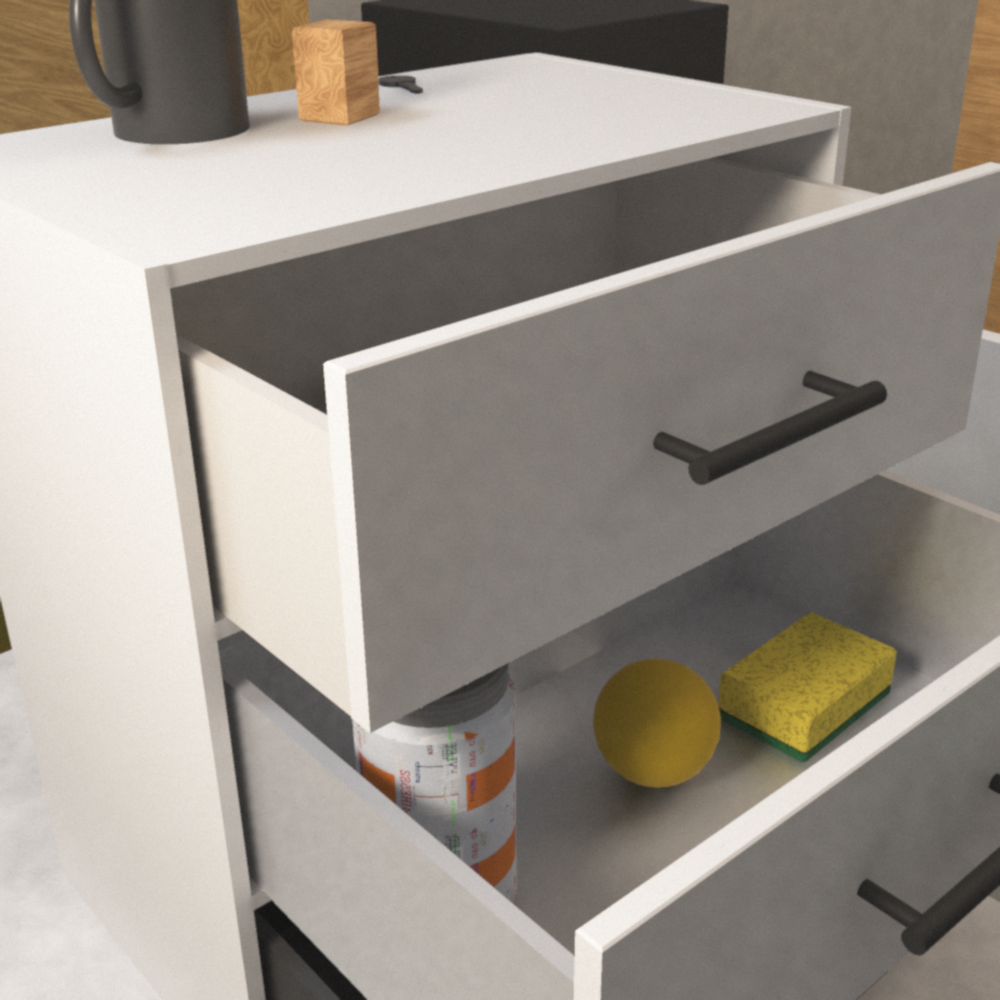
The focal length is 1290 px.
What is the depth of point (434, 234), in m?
0.754
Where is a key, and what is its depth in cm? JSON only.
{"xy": [401, 83], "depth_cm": 78.0}
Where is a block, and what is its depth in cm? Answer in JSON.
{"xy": [336, 71], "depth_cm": 67.5}
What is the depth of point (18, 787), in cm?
94.6
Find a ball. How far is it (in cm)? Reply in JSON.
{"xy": [656, 722], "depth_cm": 64.8}
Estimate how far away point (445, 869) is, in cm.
47.3
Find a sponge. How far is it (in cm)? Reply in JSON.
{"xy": [806, 685], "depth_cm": 71.2}
